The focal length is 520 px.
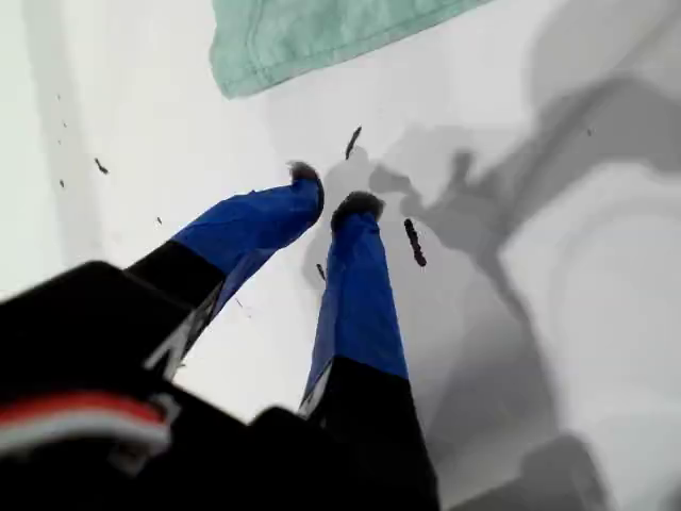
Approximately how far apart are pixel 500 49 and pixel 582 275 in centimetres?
7.3

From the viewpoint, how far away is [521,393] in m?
0.173

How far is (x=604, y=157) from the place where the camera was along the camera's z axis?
151 millimetres

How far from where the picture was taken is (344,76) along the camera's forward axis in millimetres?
188

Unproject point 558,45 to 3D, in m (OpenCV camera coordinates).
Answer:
(0.064, -0.061, 0.153)

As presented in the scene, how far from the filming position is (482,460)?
0.184m

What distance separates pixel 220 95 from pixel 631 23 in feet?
0.486

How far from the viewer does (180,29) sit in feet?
0.731

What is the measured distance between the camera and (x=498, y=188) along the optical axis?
0.166 meters

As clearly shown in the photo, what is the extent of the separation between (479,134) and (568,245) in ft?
0.144

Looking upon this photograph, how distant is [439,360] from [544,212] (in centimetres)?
6.2

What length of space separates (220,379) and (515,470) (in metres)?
0.135

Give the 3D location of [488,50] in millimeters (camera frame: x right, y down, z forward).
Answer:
(47, -64, 162)

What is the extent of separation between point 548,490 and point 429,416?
0.145 ft

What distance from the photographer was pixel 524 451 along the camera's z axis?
176 mm

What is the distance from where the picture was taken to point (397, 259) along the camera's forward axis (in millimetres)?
188

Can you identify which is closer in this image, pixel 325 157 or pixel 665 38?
pixel 665 38

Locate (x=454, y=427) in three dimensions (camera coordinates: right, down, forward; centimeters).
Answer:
(4.2, 6.1, 18.7)

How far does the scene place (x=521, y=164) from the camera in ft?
0.531
